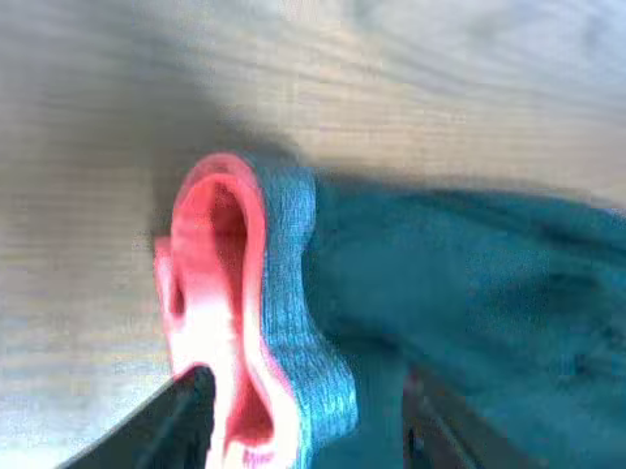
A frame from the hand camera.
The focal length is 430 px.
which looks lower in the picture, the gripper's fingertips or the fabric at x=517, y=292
The gripper's fingertips
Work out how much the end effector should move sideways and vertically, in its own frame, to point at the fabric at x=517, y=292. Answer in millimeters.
Right 151 millimeters, down 93 millimeters
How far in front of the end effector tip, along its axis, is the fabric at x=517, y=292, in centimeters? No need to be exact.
18 centimeters
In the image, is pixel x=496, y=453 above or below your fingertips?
Below
